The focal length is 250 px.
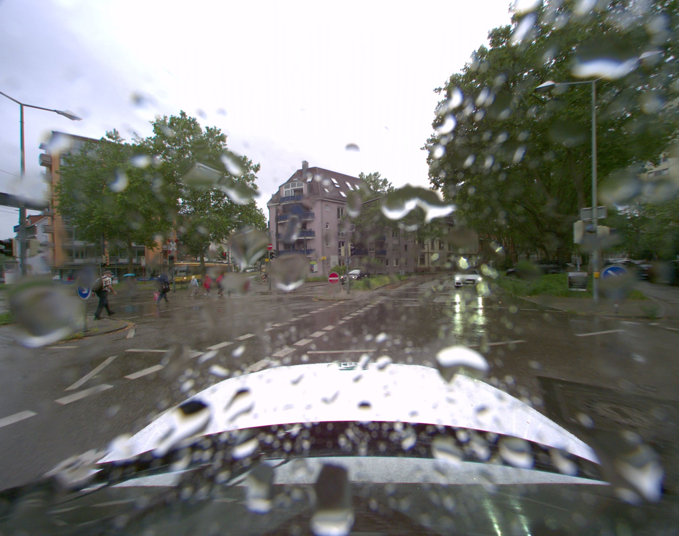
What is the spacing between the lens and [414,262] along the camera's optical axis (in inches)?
2105

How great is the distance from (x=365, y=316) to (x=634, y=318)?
9.22 metres

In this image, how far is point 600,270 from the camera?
7874 mm

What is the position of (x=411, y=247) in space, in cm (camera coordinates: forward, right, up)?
(5273, 1390, 381)

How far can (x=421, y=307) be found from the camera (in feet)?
32.3

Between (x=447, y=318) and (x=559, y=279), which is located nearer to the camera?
(x=447, y=318)

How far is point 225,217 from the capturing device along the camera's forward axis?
68.3 ft

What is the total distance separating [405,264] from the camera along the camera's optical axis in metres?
51.3

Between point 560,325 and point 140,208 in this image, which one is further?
point 140,208

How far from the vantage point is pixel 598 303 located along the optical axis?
7.87 meters

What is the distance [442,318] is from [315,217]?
3304 centimetres

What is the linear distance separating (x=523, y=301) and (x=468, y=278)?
16.8ft

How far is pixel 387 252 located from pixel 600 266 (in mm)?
40184

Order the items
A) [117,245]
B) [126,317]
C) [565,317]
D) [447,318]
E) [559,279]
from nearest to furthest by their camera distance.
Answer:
[447,318] → [565,317] → [126,317] → [559,279] → [117,245]

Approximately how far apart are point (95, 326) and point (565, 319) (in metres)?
14.2

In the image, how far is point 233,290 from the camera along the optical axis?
2111 centimetres

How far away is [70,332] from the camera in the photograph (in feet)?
21.3

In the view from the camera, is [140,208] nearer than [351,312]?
No

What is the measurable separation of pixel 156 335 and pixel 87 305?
8.13ft

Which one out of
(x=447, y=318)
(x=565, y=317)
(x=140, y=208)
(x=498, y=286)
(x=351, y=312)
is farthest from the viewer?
(x=140, y=208)

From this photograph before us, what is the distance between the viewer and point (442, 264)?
6040cm

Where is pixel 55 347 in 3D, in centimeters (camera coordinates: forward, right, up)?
(608, -689, -193)

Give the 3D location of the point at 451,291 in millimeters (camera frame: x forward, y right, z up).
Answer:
(15333, 6458, -1495)
